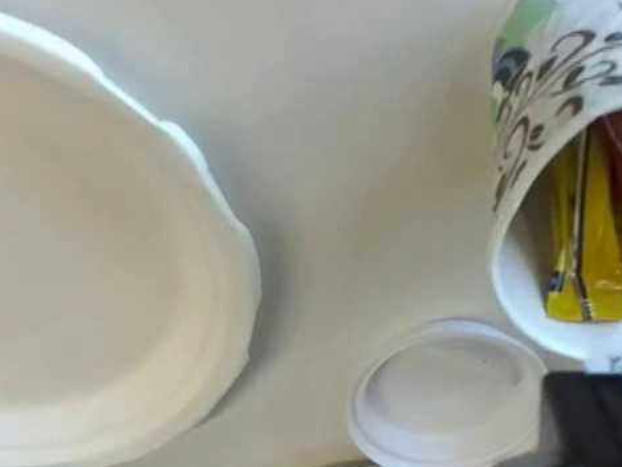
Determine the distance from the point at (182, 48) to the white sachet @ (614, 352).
~0.17 m
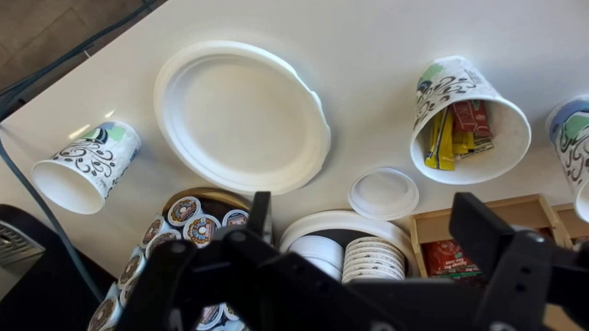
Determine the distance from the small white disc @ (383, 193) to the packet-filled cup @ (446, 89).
~0.22 m
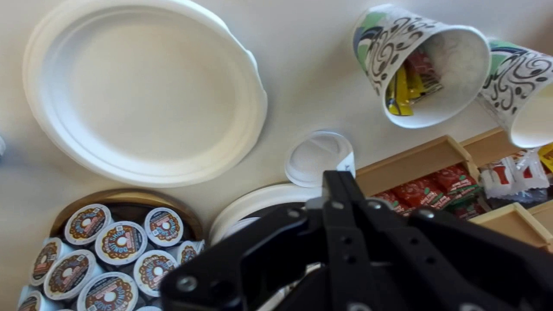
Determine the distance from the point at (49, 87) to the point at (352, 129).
~0.33 m
